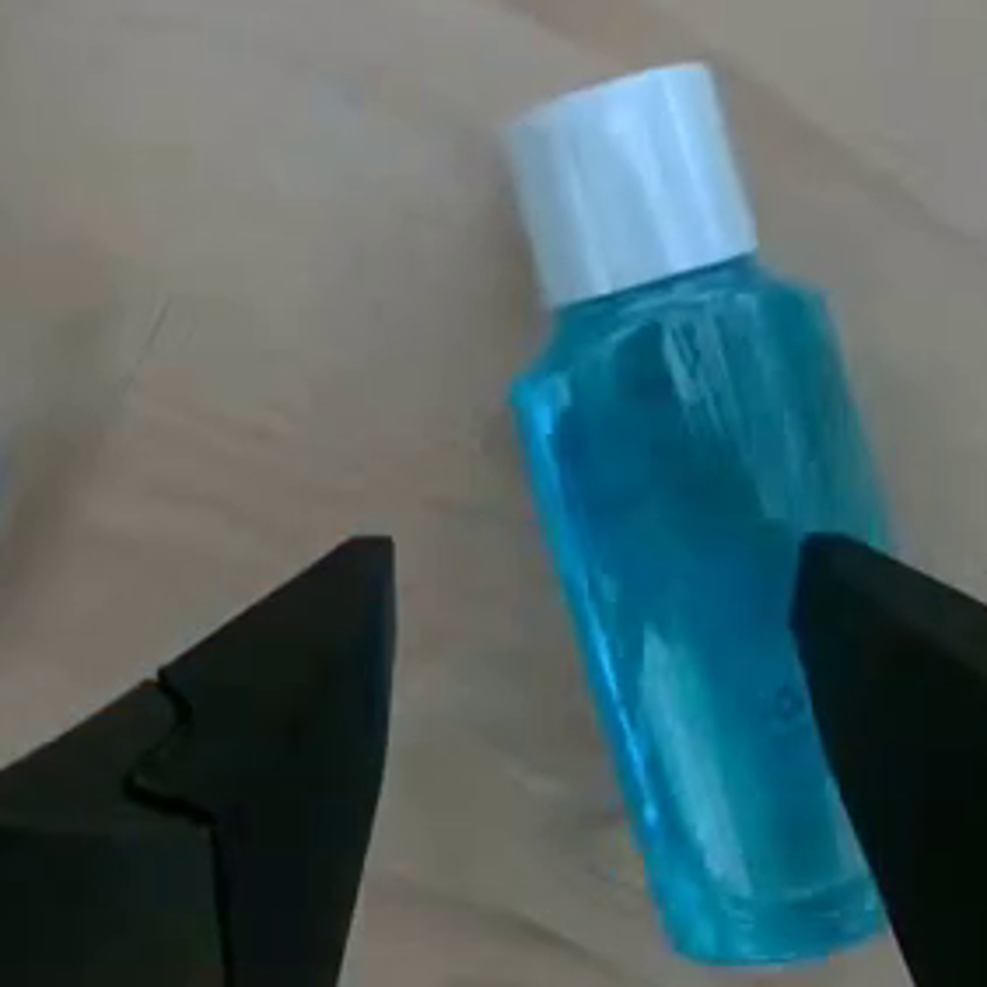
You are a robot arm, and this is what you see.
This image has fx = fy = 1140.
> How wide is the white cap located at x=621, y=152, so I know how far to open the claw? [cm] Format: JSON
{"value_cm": 2.3}
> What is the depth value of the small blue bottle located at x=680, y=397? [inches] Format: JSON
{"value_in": 4.6}
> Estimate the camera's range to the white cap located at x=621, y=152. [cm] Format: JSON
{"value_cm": 12.0}
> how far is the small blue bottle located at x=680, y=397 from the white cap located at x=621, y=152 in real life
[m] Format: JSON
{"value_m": 0.027}
